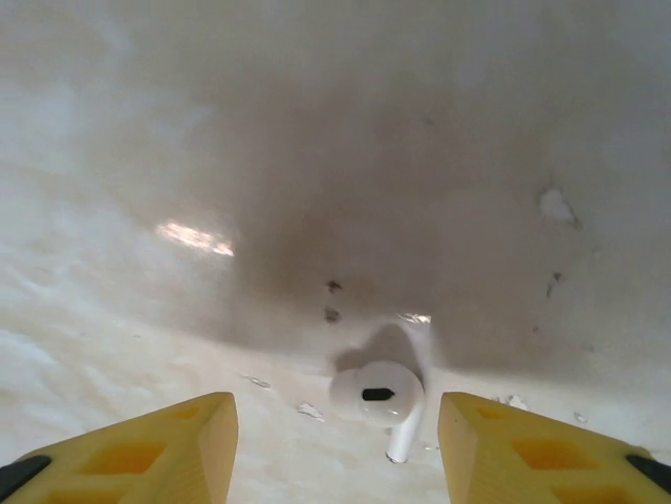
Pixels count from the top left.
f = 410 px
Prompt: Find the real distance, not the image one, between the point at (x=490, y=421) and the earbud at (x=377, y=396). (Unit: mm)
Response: About 30 millimetres

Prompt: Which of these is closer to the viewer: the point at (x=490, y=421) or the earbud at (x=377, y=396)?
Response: The point at (x=490, y=421)

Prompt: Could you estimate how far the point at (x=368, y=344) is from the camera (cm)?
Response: About 10.4 centimetres

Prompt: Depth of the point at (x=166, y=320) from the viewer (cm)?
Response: About 10.8 centimetres

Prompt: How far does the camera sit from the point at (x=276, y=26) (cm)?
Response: About 7.8 centimetres

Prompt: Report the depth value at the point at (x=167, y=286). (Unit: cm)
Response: About 10.4 centimetres

